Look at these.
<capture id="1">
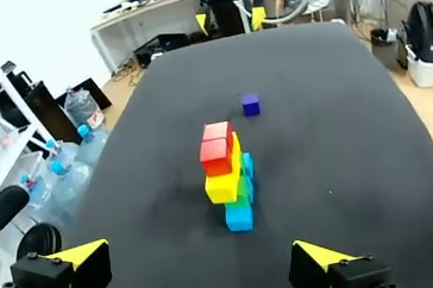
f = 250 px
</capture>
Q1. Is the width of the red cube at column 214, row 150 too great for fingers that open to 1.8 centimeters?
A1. Yes

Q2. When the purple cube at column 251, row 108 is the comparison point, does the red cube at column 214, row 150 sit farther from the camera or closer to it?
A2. Closer

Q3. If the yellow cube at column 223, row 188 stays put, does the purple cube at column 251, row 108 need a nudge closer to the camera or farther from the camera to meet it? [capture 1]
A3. Closer

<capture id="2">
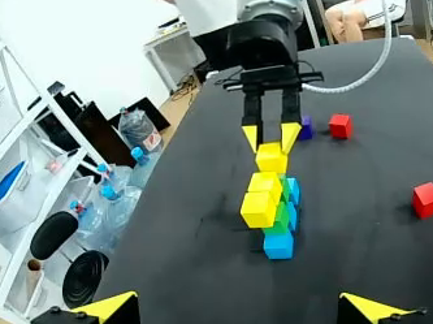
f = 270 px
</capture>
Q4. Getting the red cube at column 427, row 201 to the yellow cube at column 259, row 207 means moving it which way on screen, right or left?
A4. Left

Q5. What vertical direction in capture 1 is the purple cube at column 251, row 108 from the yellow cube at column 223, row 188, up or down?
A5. Up

